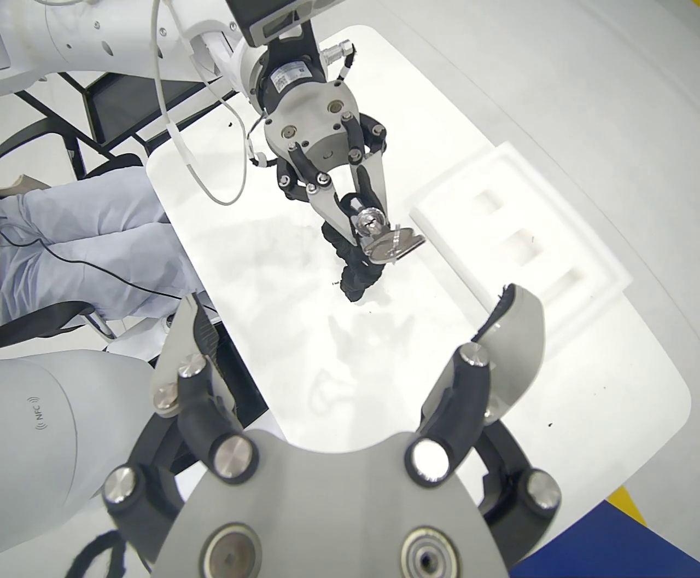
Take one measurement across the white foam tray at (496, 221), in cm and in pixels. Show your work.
True size ≈ 31.7 cm
Edges: (454, 172), (586, 325)
Size in pixels = sqrt((586 - 454)^2 + (325 - 172)^2) = 202 px
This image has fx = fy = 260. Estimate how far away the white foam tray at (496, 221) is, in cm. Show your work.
Distance from the camera = focal length * true size / size in pixels = 260 * 31.7 / 202 = 40.8 cm
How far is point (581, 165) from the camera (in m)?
1.055
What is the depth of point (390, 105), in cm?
51.2
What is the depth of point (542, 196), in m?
0.410
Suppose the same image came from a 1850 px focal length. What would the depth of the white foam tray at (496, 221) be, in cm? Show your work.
Distance from the camera = focal length * true size / size in pixels = 1850 * 31.7 / 202 = 290.3 cm
